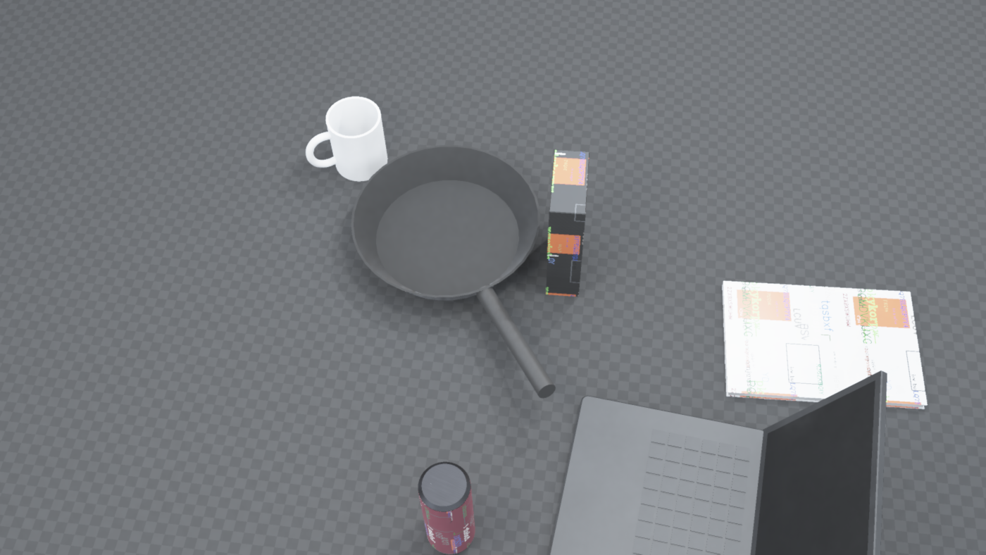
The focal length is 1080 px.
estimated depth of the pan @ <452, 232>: 5 ft.
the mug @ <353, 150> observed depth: 5 ft.
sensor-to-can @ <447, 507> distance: 4 ft.
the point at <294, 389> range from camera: 4 ft.
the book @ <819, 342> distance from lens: 4 ft.
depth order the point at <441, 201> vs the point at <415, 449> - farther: The point at <441, 201>.
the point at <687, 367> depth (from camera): 4 ft.
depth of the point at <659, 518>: 4 ft.
